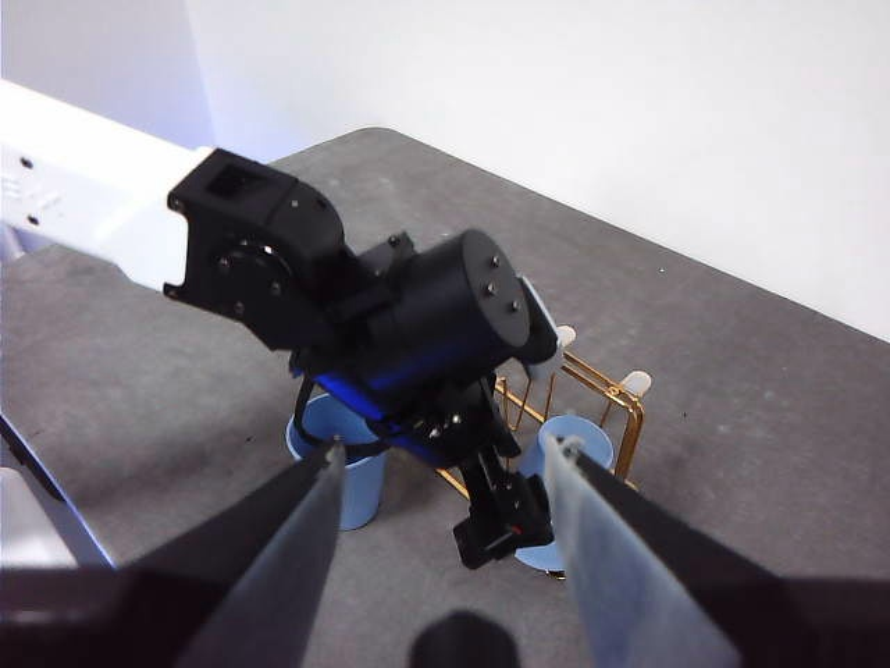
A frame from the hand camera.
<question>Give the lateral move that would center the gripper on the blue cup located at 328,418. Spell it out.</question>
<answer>Left: eleven centimetres</answer>
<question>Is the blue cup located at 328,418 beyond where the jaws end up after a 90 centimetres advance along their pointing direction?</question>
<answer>No</answer>
